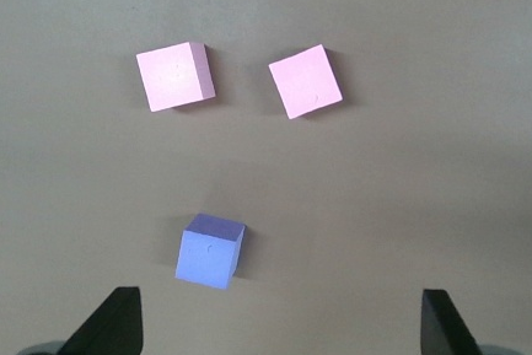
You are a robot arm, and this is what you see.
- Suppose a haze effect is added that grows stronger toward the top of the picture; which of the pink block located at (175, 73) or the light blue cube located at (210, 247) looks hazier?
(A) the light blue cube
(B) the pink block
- B
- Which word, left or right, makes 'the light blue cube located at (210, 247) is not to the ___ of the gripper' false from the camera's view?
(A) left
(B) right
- A
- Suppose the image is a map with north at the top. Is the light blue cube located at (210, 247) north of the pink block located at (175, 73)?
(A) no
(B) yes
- A
